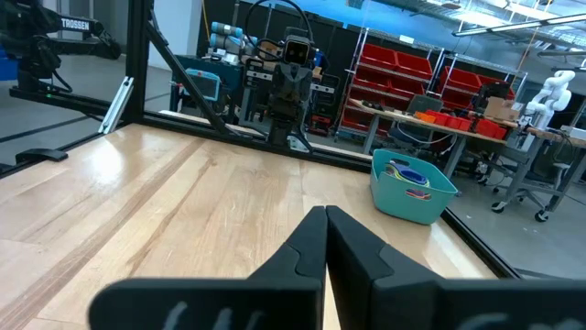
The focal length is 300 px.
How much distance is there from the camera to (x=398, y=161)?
707 mm

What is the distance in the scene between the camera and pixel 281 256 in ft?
0.220

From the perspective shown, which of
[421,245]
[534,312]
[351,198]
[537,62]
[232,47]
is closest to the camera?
[534,312]

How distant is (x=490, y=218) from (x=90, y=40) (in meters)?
3.406

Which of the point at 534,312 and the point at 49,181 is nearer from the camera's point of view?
the point at 534,312

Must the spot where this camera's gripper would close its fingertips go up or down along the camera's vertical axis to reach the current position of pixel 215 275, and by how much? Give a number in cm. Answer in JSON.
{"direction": "down", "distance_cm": 9.8}

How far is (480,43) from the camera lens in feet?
15.318

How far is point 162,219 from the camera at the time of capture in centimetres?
38.3

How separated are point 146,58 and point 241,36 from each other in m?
2.252

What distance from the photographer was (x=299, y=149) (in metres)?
0.741

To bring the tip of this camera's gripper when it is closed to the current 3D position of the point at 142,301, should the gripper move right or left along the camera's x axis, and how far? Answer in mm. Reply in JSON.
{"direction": "left", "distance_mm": 29}

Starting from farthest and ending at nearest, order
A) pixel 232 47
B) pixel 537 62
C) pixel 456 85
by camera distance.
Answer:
pixel 537 62 → pixel 456 85 → pixel 232 47

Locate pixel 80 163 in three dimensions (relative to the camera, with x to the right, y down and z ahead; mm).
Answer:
(-342, -4, 466)

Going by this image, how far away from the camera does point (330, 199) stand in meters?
0.560

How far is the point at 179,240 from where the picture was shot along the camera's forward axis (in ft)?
1.158

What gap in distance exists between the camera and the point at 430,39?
4.644 m

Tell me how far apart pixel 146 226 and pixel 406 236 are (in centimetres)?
39.2

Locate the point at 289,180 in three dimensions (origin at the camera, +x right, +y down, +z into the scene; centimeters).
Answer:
(-1.0, 2.8, 59.8)

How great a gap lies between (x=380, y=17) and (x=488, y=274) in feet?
16.110

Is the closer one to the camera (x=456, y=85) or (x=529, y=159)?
(x=529, y=159)

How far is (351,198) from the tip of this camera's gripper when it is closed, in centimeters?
48.8

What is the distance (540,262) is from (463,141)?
1.518 metres

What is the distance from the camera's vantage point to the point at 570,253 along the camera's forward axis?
2601 millimetres

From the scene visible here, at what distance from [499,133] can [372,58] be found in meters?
1.803

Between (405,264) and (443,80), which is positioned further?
(443,80)

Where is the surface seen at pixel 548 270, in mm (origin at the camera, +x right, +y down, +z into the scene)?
(1923, 794, 2221)

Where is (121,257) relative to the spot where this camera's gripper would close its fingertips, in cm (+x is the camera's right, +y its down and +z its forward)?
(-19.1, 7.6, 19.6)
